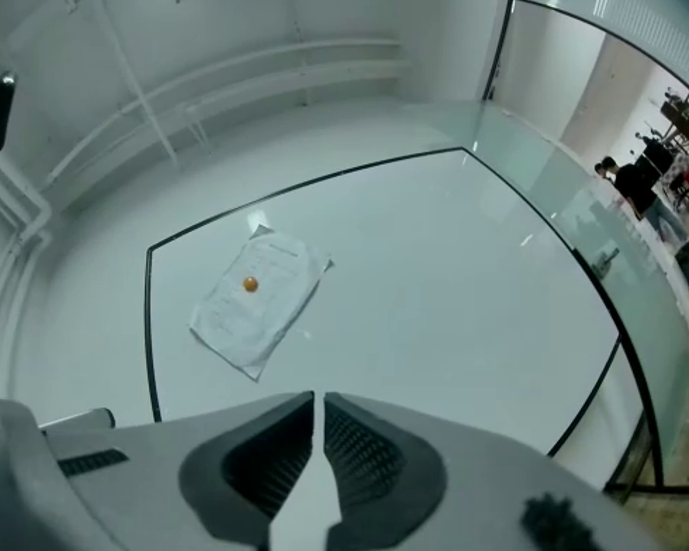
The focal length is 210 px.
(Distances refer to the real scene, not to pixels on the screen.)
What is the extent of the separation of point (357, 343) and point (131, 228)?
1.569 metres

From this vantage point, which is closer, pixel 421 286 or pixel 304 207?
pixel 421 286

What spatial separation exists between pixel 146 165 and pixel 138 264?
1.401 m

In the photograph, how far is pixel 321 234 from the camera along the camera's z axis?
0.490 meters

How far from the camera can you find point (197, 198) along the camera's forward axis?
1.064 meters

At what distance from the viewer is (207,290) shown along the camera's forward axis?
409mm

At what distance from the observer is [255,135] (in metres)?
1.468

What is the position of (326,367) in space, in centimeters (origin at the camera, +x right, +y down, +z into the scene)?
(-2.8, 16.0, 34.7)

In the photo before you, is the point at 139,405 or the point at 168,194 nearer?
the point at 139,405

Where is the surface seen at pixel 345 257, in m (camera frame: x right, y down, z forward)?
(0.002, -0.038, 0.460)

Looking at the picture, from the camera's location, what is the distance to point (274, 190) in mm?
1067

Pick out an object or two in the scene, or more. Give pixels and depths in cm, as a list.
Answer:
- paper [259,300]: 40.4 cm

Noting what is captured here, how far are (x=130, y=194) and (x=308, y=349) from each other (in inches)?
79.62

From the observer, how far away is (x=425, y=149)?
132.4 centimetres

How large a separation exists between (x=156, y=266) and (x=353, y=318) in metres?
0.524

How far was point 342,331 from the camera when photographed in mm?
381

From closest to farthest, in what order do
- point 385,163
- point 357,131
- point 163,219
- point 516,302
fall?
point 516,302 < point 385,163 < point 163,219 < point 357,131

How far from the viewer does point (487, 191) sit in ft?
1.999
